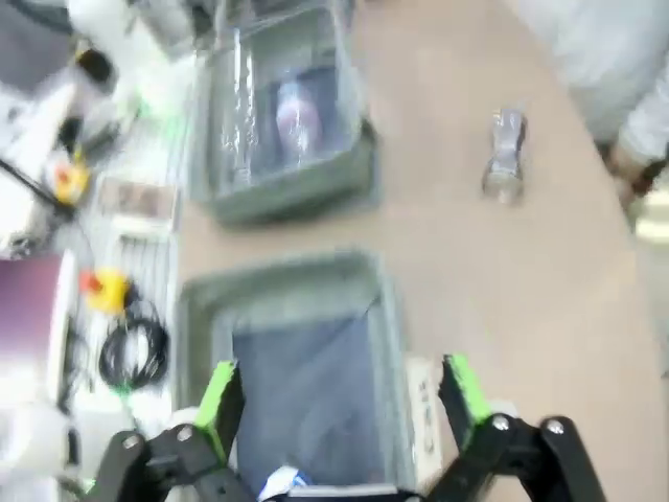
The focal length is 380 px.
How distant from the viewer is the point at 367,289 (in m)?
0.399

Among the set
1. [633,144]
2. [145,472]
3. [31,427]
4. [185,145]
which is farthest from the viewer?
[185,145]

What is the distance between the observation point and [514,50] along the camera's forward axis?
502 mm

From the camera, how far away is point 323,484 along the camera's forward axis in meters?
0.344

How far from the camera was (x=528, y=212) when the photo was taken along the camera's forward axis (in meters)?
0.410

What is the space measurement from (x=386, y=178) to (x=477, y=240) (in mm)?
138

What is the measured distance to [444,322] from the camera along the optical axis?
39.0 cm

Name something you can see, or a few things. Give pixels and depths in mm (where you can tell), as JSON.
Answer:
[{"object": "blue can", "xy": [283, 484]}, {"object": "crushed can", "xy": [504, 157], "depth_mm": 397}]

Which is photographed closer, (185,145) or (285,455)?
(285,455)

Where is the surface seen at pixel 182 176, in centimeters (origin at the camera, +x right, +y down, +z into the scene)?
(-31.8, -17.3, 73.1)

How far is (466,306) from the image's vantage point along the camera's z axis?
390 millimetres

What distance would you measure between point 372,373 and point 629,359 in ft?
0.971

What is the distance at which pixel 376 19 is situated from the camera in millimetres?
592

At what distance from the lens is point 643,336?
12.72 inches

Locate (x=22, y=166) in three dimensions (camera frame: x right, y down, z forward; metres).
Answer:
(-0.868, -0.256, 0.768)

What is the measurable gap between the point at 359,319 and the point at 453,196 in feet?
0.615

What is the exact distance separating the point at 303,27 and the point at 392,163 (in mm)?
258

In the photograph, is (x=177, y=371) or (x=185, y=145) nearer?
(x=177, y=371)
